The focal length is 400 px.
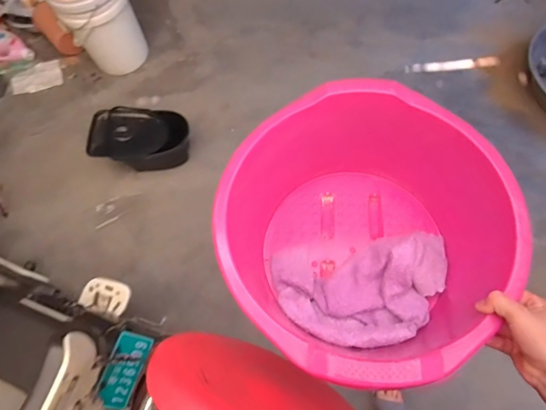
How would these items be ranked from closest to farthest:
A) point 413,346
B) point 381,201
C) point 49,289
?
1. point 413,346
2. point 381,201
3. point 49,289

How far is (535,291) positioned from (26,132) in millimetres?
2414

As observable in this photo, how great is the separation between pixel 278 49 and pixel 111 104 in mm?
939

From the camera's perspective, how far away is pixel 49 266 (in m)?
1.731

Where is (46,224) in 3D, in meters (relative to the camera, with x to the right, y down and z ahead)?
(-0.977, 0.083, 1.735)

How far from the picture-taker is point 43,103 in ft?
7.166

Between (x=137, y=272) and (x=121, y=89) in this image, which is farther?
(x=121, y=89)

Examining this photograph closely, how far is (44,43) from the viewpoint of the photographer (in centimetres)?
231.0

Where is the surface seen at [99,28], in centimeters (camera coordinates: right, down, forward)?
(-81.8, -83.1, 190.1)

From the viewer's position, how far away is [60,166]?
1.850 m

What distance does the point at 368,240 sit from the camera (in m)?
0.687

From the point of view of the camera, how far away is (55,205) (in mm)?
1752

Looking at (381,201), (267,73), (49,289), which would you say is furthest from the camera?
(267,73)

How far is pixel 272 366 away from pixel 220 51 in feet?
6.495

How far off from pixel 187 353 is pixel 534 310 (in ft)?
1.453

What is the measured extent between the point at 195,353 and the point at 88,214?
1411 millimetres

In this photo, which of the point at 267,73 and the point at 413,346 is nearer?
the point at 413,346

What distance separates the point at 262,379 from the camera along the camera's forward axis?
0.531 metres

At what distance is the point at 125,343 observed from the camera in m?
1.073

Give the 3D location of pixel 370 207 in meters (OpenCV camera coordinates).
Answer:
(0.173, 0.004, 0.717)

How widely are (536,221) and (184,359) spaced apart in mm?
1719

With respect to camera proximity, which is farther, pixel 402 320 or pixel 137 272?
pixel 137 272

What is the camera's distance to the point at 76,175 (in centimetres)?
180.9
